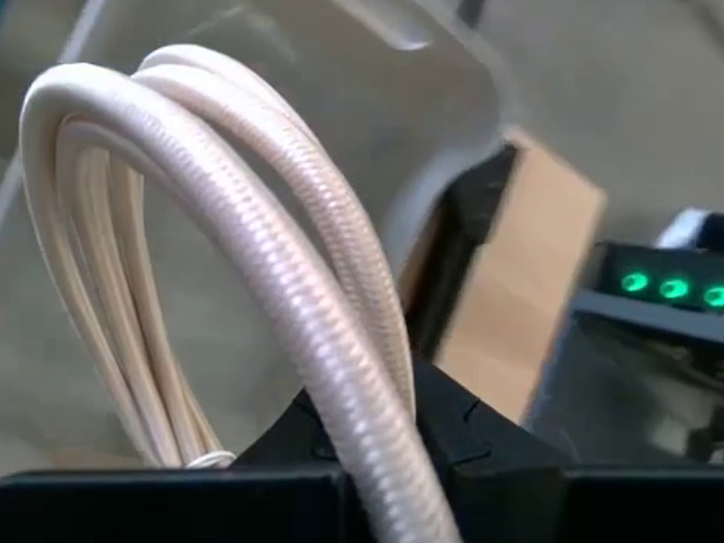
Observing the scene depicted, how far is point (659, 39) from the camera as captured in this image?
1450 millimetres

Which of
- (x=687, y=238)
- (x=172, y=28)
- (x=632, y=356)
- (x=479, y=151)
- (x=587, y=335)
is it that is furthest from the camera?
(x=687, y=238)

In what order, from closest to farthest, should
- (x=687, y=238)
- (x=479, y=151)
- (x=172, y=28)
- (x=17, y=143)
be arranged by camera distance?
1. (x=17, y=143)
2. (x=172, y=28)
3. (x=479, y=151)
4. (x=687, y=238)

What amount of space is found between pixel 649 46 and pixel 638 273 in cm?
64.4

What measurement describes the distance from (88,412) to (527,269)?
27.3cm

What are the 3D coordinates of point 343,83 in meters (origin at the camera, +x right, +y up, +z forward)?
(-0.010, 0.096, 0.259)

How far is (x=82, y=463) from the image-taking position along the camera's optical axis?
228mm

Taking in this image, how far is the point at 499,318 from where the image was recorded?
33.7 cm

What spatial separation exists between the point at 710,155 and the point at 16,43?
1980 mm

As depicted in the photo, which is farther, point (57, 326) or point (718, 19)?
point (718, 19)

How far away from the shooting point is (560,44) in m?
1.234

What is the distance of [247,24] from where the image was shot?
0.236m

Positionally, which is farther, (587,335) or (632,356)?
(632,356)

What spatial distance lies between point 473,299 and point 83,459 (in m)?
0.231

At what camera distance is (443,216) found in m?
0.275

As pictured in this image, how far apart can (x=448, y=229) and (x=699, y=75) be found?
5.699ft

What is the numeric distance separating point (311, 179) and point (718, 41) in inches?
80.16

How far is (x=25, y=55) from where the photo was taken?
0.193 m

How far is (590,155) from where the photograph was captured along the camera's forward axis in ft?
4.431

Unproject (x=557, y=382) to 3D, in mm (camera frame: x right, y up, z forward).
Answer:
(460, -263, 1229)

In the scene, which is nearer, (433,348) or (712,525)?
(712,525)

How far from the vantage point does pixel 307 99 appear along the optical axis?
25.4 cm

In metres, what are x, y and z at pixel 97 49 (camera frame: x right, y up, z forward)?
(-0.111, 0.093, 0.204)
